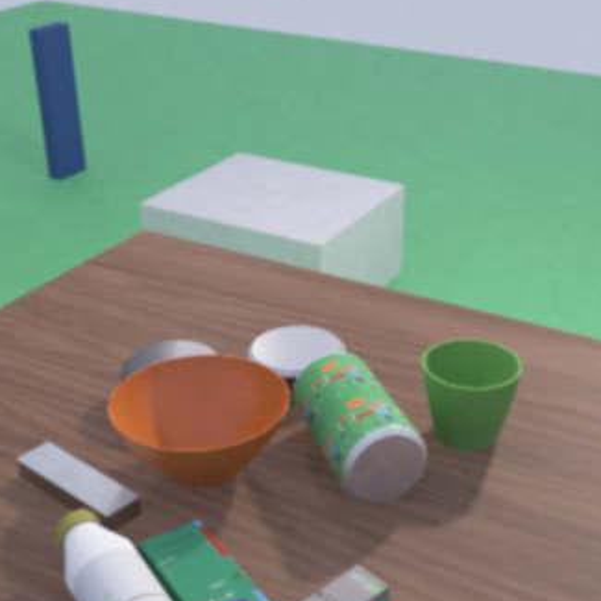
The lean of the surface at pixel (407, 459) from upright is 0°.
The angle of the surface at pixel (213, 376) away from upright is 27°.
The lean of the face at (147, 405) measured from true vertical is 32°.
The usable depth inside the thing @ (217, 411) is 2.3 inches.
